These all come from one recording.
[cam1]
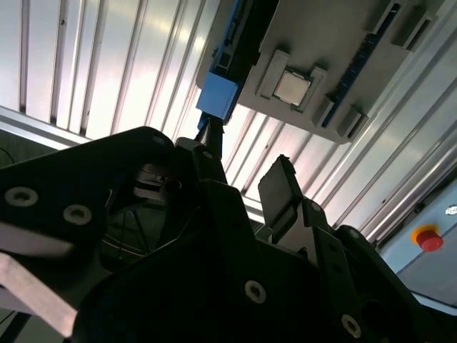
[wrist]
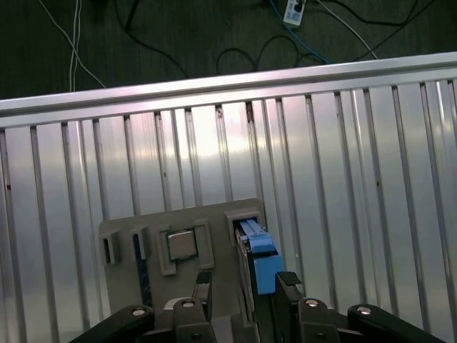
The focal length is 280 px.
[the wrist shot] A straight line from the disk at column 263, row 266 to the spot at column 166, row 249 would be 173 mm long.
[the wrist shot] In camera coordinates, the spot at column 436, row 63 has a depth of 381 mm.
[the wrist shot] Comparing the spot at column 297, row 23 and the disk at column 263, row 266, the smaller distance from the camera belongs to the disk at column 263, row 266.
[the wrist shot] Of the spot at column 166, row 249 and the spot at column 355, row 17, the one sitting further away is the spot at column 355, row 17.
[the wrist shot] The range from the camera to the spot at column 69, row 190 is 361 mm.
